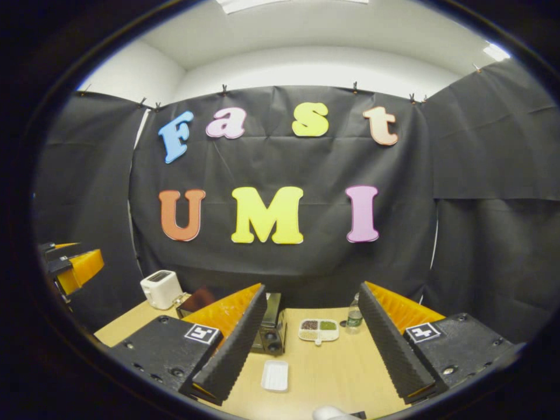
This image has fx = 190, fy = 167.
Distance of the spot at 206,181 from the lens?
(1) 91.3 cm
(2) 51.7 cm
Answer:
1
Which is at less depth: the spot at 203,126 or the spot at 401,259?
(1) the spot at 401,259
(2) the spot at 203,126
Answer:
1
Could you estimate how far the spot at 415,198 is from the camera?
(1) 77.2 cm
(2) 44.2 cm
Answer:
1
